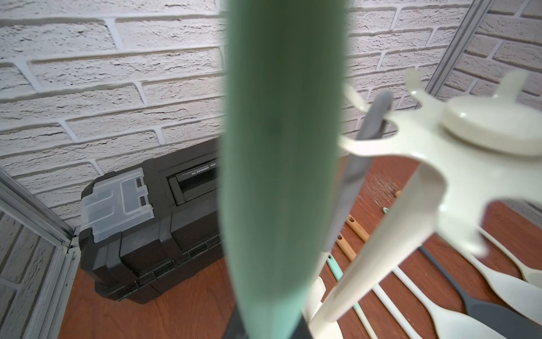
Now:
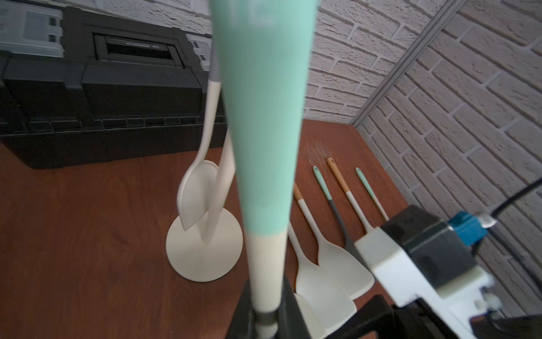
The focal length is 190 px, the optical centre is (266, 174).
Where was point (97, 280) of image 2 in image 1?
out of view
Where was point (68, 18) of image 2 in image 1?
[147, 172]
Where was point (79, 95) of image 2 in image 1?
[170, 242]
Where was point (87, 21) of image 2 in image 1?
[160, 168]
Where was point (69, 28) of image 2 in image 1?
[150, 182]
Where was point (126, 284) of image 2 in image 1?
out of view
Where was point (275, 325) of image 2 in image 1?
moved
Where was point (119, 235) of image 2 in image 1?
out of view
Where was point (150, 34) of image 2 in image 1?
[205, 154]
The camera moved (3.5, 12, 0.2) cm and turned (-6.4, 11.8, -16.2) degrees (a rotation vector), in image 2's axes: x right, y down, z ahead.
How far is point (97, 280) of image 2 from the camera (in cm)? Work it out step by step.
Same point in image 1: out of view, so can't triangulate
Depth by eye ~ 28.2 cm
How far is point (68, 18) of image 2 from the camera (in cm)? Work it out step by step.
Same point in image 1: (147, 172)
Lens distortion: small, but non-square pixels can throw off triangulation
Depth by eye ~ 30.3 cm
